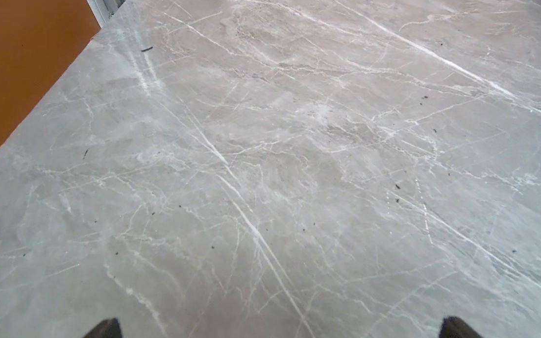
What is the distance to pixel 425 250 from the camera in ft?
0.579

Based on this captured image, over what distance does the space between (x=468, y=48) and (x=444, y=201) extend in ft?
0.521

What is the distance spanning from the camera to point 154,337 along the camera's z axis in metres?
0.168

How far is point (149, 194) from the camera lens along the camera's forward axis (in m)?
0.221

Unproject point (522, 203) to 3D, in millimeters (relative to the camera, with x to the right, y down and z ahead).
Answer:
(144, 18, 185)

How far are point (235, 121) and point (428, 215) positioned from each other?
14.7 cm

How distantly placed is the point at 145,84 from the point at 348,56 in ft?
0.599

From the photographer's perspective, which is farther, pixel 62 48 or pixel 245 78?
pixel 62 48

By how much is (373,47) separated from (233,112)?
14.1 cm

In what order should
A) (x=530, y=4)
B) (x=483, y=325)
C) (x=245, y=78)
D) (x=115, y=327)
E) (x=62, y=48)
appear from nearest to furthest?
(x=115, y=327) < (x=483, y=325) < (x=245, y=78) < (x=530, y=4) < (x=62, y=48)

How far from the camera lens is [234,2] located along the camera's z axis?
0.376 m

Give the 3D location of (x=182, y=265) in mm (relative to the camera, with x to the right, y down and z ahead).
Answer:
(-49, 50, 189)

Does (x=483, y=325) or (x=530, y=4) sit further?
(x=530, y=4)

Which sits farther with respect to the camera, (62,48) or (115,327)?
(62,48)

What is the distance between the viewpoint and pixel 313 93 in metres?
0.263

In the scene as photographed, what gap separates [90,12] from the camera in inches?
16.67

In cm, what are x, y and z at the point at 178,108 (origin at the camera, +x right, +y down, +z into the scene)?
(-7.5, -4.7, 27.0)

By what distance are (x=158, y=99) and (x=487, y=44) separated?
0.288 m

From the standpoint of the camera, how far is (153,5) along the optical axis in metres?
0.394

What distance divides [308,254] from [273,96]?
5.16 inches

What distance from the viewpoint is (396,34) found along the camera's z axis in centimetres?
30.0

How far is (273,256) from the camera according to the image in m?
0.185

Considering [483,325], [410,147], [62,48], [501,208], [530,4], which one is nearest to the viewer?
[483,325]
